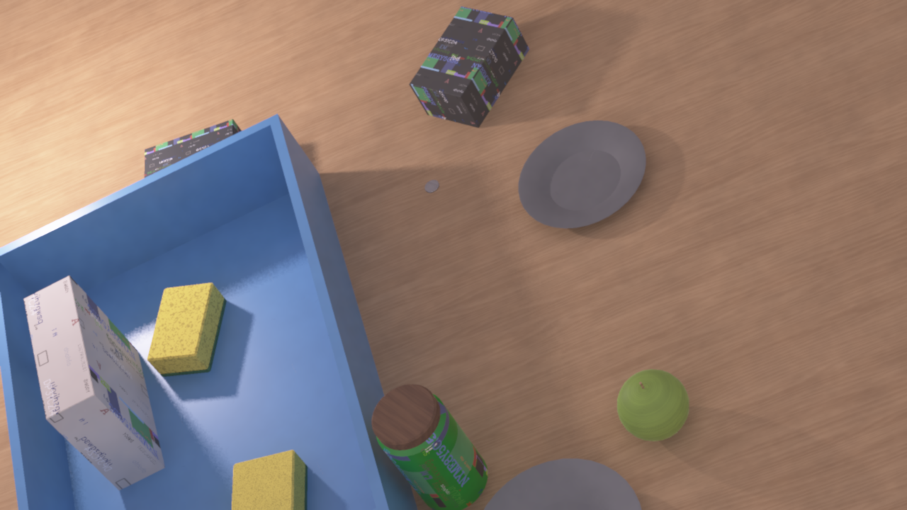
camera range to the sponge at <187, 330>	2.34 m
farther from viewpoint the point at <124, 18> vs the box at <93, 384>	the point at <124, 18>
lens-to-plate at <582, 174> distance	2.31 m
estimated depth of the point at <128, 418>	2.24 m
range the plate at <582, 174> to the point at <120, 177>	0.65 m
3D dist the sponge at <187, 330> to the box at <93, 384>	0.19 m
